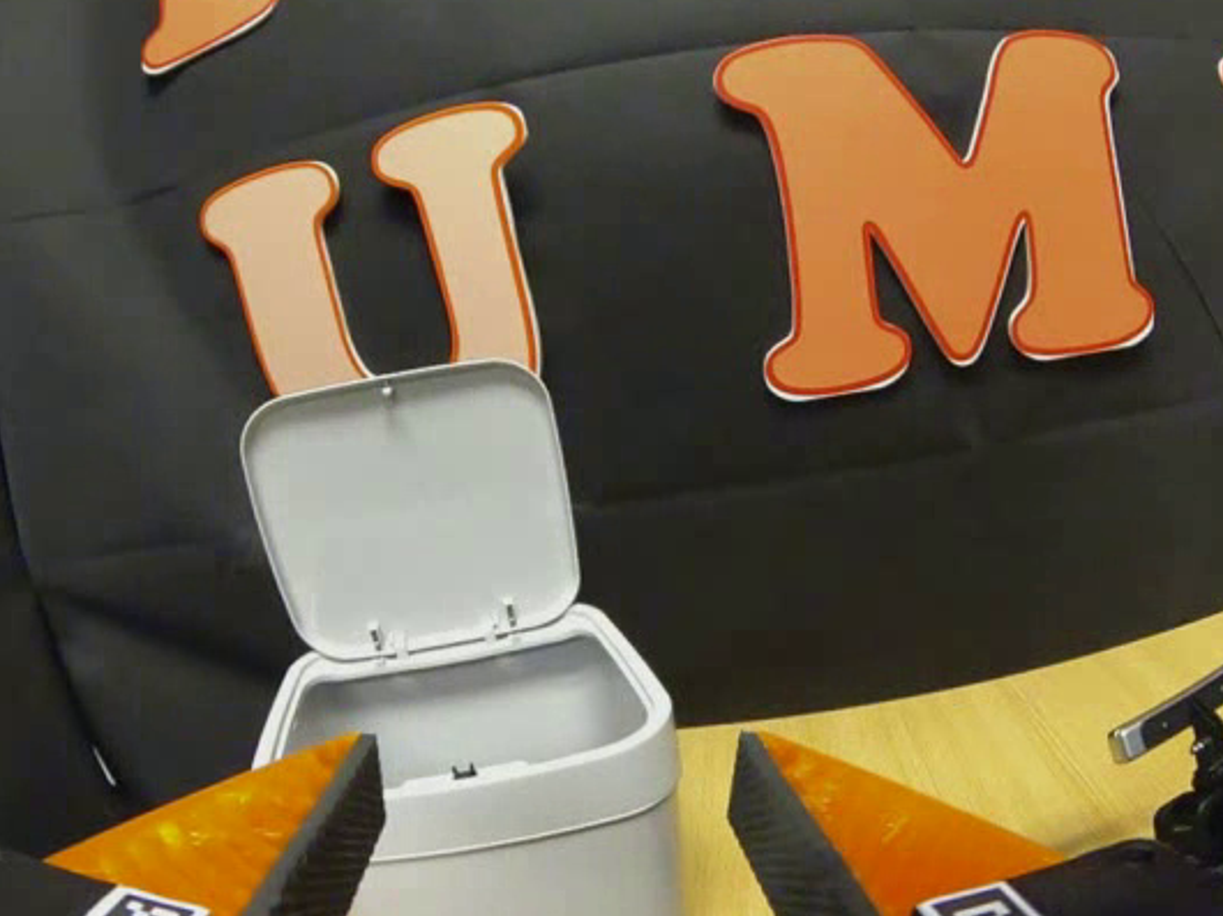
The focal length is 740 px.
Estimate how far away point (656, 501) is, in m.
0.610
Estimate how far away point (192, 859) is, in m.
0.084
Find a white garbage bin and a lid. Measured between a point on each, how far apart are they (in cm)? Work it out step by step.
White garbage bin: at (501, 693), depth: about 49.8 cm
Lid: at (409, 467), depth: about 46.7 cm
Difference across the image: about 20.2 cm
Depth difference = 49.8 - 46.7 = 3.1 cm
Total distance = sqrt(difference across the image^2 + depth difference^2) = sqrt(20.2^2 + 3.1^2) = 20.4 cm
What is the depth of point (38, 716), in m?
0.581
